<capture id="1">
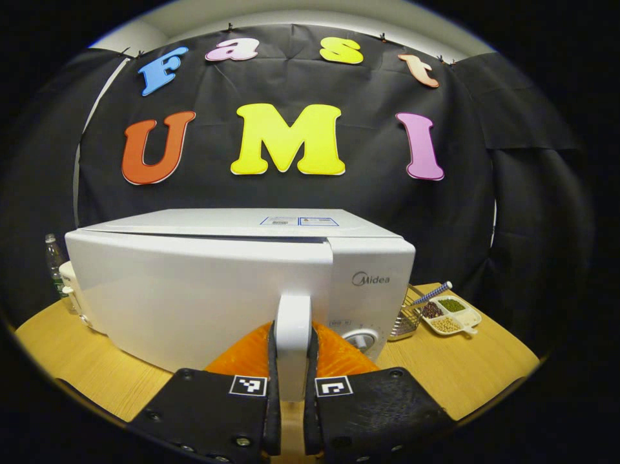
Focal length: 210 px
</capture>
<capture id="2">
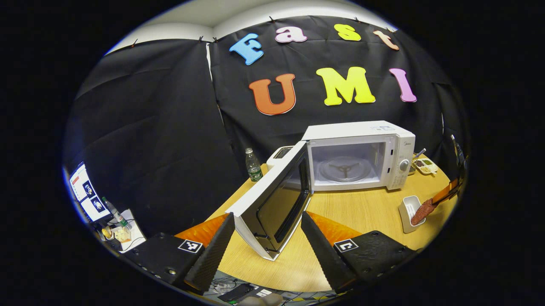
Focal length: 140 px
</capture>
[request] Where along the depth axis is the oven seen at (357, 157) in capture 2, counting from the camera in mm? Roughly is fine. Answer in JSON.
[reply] {"value_mm": 570}
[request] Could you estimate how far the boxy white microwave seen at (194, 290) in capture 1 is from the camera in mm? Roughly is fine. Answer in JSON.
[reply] {"value_mm": 137}
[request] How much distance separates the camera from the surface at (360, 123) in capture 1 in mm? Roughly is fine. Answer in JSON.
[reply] {"value_mm": 601}
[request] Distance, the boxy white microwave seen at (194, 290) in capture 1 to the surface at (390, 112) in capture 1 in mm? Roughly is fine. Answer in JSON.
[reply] {"value_mm": 823}
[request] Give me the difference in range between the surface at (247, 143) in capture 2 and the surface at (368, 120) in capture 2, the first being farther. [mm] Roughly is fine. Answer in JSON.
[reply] {"value_mm": 289}
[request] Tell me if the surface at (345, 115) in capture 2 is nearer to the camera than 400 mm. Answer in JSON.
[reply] {"value": false}
